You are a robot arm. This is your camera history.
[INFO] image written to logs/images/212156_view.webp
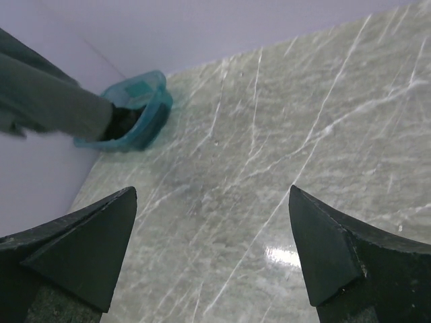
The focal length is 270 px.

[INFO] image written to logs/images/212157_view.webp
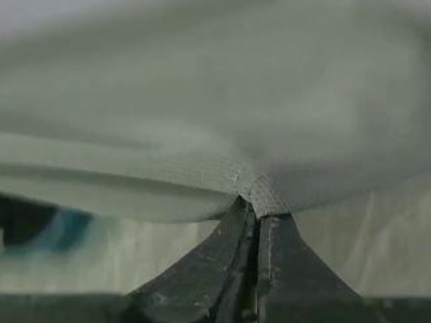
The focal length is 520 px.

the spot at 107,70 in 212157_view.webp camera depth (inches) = 10.6
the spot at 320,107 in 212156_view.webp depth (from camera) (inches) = 18.5
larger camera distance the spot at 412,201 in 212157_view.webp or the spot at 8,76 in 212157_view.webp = spot at 412,201 in 212157_view.webp
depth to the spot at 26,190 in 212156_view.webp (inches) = 30.1
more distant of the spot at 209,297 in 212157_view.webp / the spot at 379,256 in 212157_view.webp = spot at 379,256 in 212157_view.webp
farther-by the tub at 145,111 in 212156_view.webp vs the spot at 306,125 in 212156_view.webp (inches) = 7.5
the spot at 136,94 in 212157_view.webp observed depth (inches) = 10.1
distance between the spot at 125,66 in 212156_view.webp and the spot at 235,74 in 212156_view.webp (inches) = 19.2
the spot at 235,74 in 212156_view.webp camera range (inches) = 26.4
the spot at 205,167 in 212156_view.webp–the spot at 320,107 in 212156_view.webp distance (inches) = 10.0
